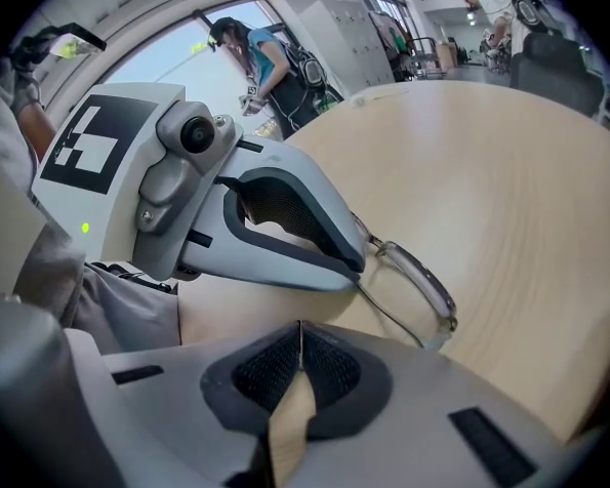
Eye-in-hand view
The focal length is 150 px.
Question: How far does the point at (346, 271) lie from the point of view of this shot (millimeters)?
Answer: 110 mm

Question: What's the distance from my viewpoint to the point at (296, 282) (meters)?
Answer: 0.103 m

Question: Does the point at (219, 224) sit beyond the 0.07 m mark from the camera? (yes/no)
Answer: yes

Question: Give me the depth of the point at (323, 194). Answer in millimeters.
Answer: 113 mm

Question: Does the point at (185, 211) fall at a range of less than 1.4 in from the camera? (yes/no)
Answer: no

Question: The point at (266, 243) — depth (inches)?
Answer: 4.0 in

